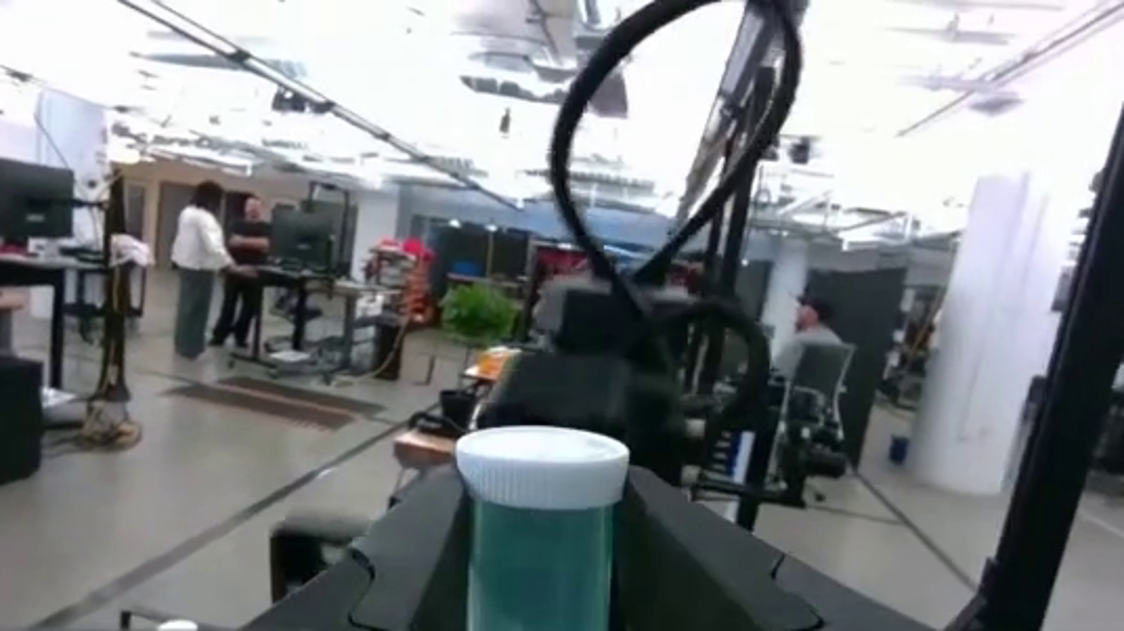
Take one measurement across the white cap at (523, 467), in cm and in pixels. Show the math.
Real span: about 2.5 cm
Edge pixels: (458, 467), (628, 467)
Apparent span = 628 - 458 = 170 px
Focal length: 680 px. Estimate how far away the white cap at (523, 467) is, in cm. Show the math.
Distance from the camera = focal length * real span / apparent span = 680 * 2.5 / 170 = 10.0 cm
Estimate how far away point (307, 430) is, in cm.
442.5
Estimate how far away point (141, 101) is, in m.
5.312
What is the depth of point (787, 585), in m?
0.068
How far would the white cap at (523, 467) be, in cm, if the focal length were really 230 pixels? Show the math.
Distance from the camera = focal length * real span / apparent span = 230 * 2.5 / 170 = 3.4 cm
